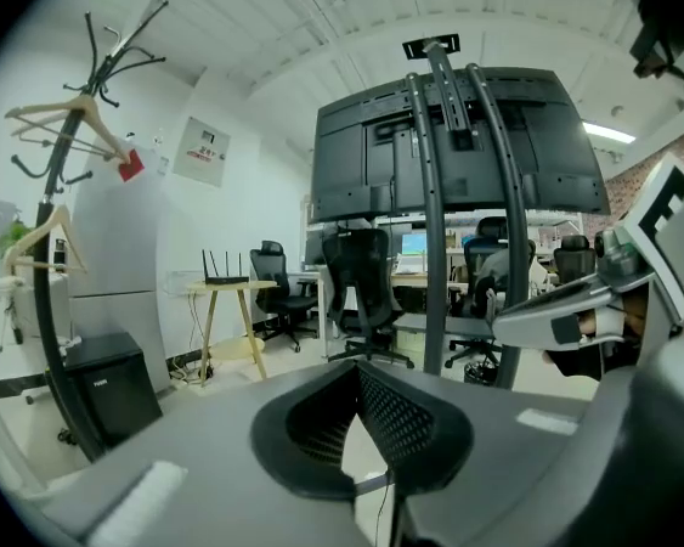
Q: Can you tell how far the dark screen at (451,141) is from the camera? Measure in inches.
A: 17.9 inches
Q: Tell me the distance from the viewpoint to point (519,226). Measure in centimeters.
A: 31.2 centimeters
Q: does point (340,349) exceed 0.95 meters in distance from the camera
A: yes
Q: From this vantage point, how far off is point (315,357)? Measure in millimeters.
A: 1556 millimeters
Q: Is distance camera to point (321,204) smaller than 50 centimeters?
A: no
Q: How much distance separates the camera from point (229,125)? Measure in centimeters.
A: 140.8 centimeters
